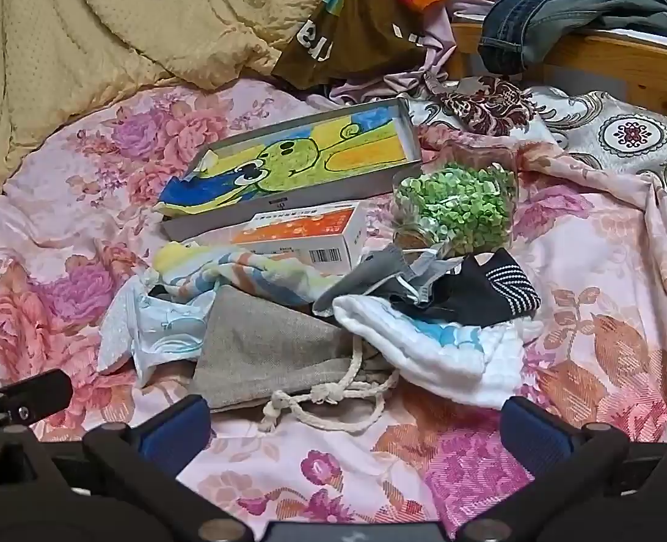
Who's farther from the camera here, the spot at (280, 378) or the spot at (597, 167)? Tell me briefly. Answer: The spot at (597, 167) is further away.
Estimate how far from the lens the spot at (9, 28) is. Tell me briefly. Answer: Roughly 76.0 cm from the viewpoint.
Distance from the spot at (597, 167) to the spot at (280, 378)? Tell me briefly. Answer: The distance is about 41.6 cm.
Are the camera and the spot at (397, 337) separated by more than 53 cm? (yes/no) Answer: No
The spot at (9, 28) is how far from the spot at (282, 95)? Tell me briefly. Answer: roughly 72.5 cm
Range to the spot at (132, 190)? Tell me briefly. Answer: 74.3 cm.
Is the spot at (235, 393) less than 38 cm away from where the picture was taken? (yes/no) Answer: Yes
